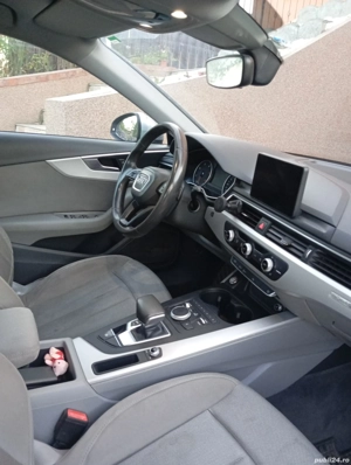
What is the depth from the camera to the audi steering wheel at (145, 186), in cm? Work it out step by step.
Edge pixels: (170, 122), (132, 237)
Physical size across the view ≈ 37.3 cm
Size in pixels = √((170 - 132)² + (237 - 122)²) = 121 px
Focal length ≈ 380 px
Depth = focal length × physical size / size in pixels = 380 × 37.3 / 121 = 117.1 cm
